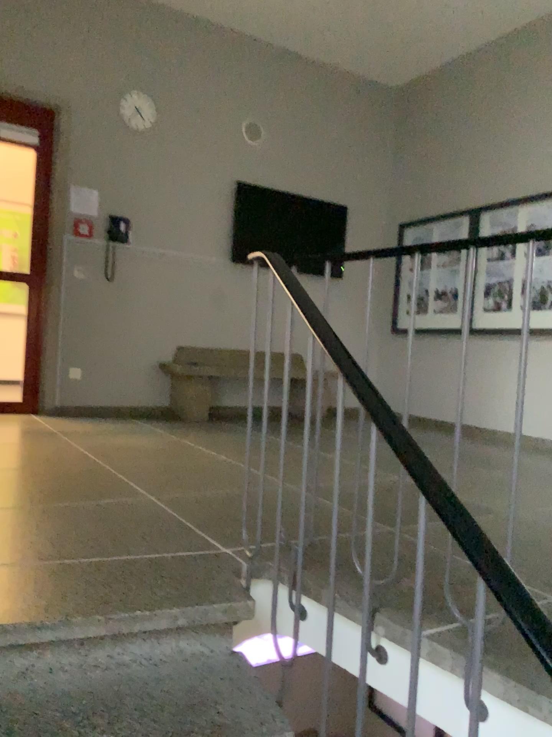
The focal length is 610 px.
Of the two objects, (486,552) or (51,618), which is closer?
(486,552)

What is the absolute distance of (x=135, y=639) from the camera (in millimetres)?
1517

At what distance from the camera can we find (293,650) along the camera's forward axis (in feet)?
4.99

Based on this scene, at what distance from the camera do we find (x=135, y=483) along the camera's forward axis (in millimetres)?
2682

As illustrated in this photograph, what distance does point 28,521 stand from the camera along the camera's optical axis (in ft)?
6.74

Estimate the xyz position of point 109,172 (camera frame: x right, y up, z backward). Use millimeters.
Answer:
(-1357, 1535, -4988)

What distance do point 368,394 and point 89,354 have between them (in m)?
4.27

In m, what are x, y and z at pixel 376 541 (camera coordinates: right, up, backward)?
(0.35, -0.62, -2.08)

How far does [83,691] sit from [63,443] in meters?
2.26

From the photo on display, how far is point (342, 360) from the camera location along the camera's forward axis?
111 cm

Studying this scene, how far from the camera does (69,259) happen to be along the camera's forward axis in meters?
4.88

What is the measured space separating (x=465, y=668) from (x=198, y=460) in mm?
2573

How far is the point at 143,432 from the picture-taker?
416 cm

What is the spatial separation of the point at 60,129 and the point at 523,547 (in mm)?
4511

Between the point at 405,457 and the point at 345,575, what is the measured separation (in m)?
1.08

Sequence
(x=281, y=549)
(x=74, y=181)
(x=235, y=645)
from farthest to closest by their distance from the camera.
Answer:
(x=74, y=181) > (x=281, y=549) > (x=235, y=645)

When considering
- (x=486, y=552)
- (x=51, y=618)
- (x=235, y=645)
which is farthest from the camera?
(x=235, y=645)

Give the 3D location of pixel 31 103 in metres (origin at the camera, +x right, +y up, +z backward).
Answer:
(-1.90, 2.00, -4.75)

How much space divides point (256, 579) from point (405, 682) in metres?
0.52

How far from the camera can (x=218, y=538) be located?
6.67 ft

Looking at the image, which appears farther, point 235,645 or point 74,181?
point 74,181

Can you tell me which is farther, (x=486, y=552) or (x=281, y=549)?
(x=281, y=549)

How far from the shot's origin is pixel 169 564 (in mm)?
1751
